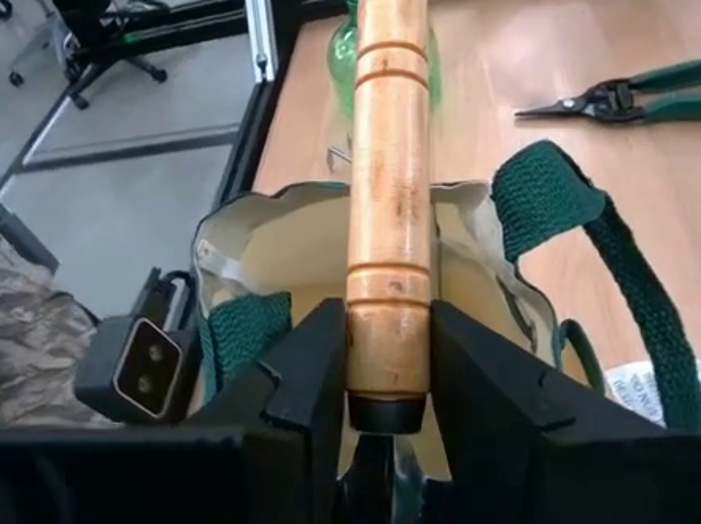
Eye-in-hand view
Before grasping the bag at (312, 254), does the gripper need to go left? Yes
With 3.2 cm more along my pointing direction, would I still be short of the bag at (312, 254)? Yes
